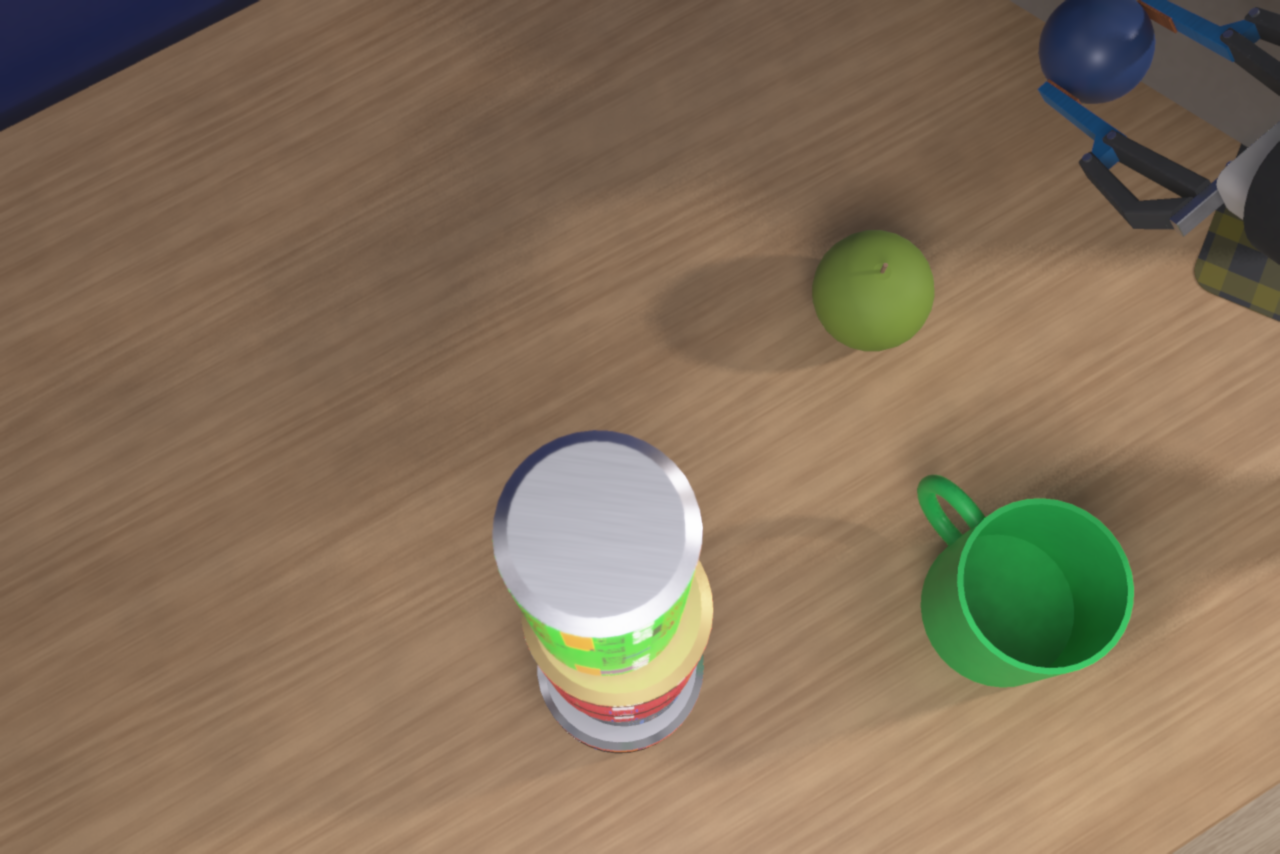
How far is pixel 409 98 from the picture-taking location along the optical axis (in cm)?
87.6

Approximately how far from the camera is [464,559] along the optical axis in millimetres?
806

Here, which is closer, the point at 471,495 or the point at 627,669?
the point at 627,669

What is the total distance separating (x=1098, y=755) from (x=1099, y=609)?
0.089 m

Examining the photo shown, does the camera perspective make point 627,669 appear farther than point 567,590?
Yes

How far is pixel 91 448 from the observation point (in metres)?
0.820

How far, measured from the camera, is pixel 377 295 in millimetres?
844

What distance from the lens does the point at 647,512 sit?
358 mm

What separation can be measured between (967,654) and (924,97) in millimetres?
349

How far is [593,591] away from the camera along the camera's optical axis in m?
0.353

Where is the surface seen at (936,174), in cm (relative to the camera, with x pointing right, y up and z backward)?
(18.0, 15.3, -86.6)

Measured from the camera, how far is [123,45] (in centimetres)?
89.7

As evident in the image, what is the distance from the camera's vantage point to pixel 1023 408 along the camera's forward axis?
32.66 inches

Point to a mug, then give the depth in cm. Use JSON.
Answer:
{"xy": [1022, 588], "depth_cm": 80.0}

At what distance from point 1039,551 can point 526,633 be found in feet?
1.358

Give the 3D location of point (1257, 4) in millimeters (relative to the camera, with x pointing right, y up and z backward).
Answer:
(332, 227, -766)

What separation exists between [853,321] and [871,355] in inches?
2.12

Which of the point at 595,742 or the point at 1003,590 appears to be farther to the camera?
the point at 1003,590
